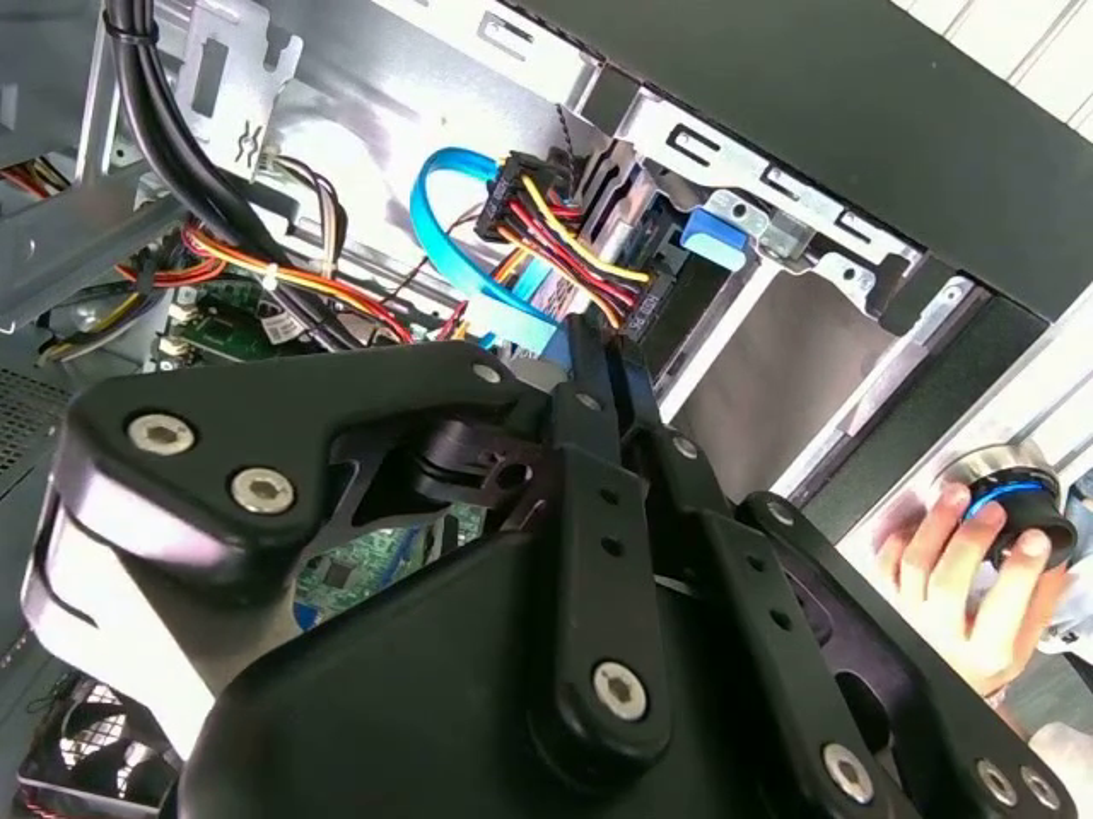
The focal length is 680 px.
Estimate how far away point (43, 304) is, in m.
0.205
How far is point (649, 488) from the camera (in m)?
0.121
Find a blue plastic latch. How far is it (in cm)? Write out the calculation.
Pixel: (711, 238)
Opposite edges: (686, 225), (746, 255)
Size in pixels = √((746 − 686)² + (255 − 225)²) = 67 px
Real size ≈ 1.7 cm
Distance from the camera = focal length × real size ÷ size in pixels = 680 × 1.7 ÷ 67 = 17.3 cm
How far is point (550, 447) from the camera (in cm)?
10.7
